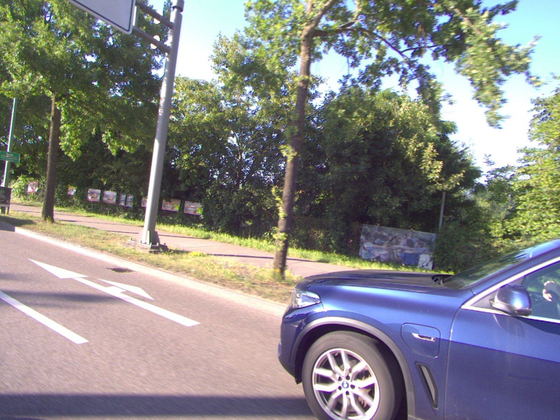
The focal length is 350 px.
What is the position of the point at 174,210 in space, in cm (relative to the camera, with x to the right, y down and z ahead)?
(-675, 7, 2179)

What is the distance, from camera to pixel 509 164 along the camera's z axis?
1810 cm

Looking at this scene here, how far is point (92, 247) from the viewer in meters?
9.24

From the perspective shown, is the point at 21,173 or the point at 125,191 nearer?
the point at 125,191

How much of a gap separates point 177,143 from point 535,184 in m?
16.0

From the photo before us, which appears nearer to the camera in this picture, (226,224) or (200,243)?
(200,243)

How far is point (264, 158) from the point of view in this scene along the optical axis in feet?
57.5

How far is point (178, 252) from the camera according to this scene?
10.6 m

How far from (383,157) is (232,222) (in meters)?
8.92

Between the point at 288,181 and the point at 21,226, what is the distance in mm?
10139

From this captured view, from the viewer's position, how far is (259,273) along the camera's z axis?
783 centimetres

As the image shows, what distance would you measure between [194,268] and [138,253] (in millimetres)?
2402

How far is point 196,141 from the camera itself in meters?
16.5

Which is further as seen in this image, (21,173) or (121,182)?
(21,173)

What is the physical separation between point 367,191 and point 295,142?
31.1ft

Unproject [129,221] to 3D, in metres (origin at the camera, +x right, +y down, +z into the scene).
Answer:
(-8.47, 0.65, 19.17)

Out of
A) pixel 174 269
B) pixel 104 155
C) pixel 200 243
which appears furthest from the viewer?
pixel 104 155

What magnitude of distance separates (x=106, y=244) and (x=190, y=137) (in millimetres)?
7686

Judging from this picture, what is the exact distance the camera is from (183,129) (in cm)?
1688

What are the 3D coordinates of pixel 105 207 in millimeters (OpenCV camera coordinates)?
(-12255, -144, 23921)

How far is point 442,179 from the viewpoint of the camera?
15.4m

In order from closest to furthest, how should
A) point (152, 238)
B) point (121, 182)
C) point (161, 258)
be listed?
point (161, 258), point (152, 238), point (121, 182)

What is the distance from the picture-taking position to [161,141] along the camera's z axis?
10.3 metres
